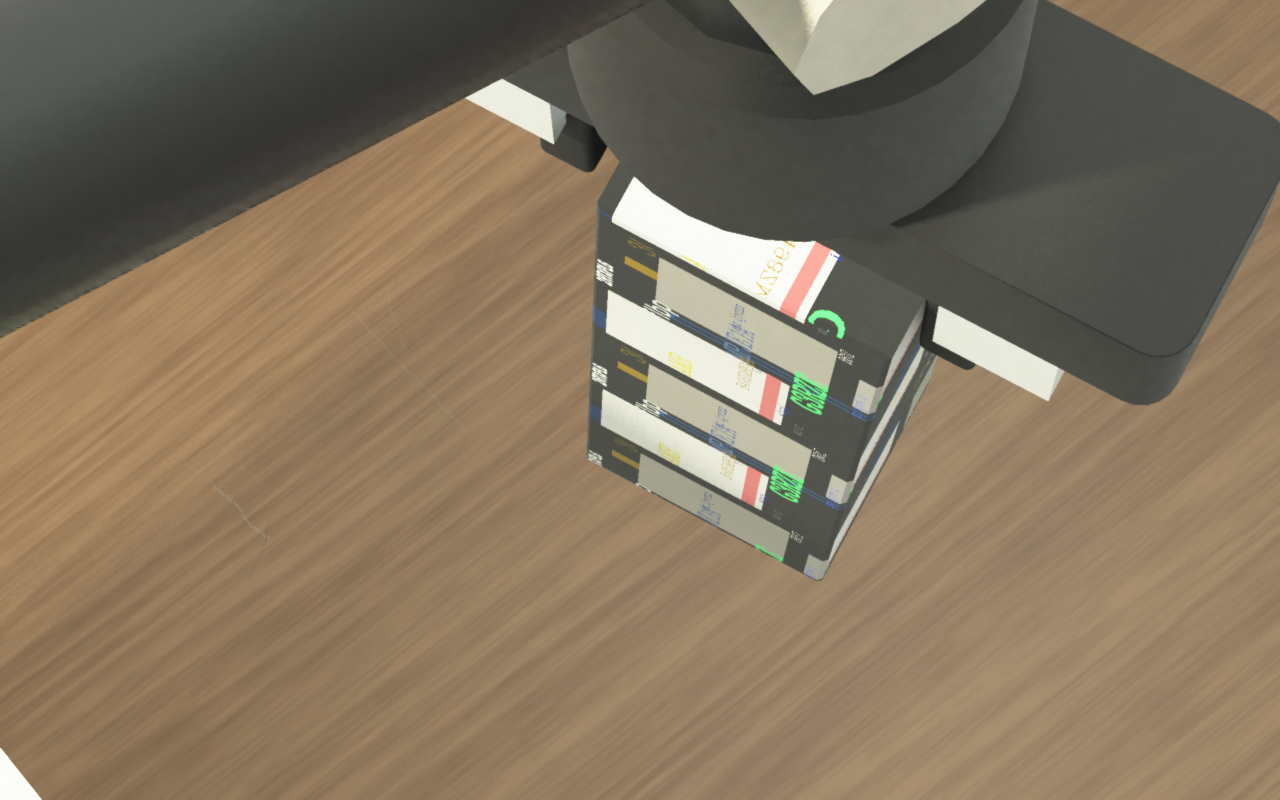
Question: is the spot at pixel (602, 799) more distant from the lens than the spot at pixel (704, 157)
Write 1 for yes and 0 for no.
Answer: 1

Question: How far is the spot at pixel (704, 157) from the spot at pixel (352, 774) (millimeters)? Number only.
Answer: 1384

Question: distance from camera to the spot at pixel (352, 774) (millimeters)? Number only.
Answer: 2025

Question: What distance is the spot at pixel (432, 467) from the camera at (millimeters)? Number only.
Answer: 2054

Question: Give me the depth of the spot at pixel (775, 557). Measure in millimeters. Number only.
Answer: 940

